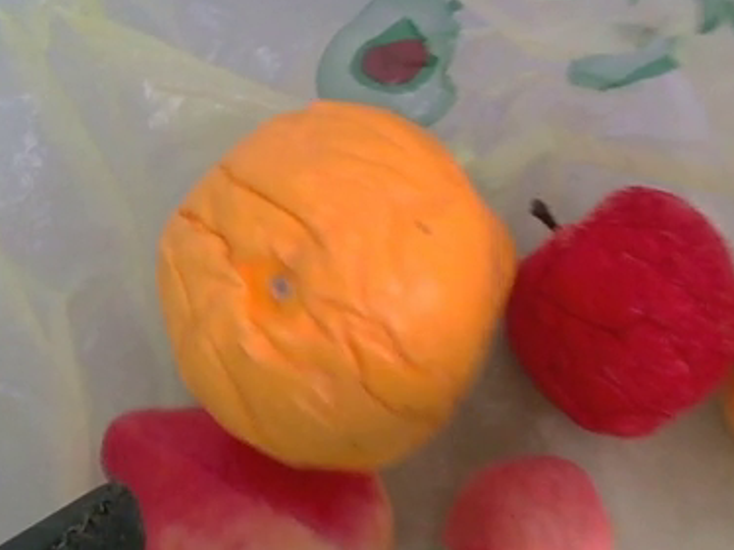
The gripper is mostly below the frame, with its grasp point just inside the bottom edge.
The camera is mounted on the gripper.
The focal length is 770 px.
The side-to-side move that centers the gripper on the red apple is 4 cm right.
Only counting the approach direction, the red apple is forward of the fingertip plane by 9 cm.
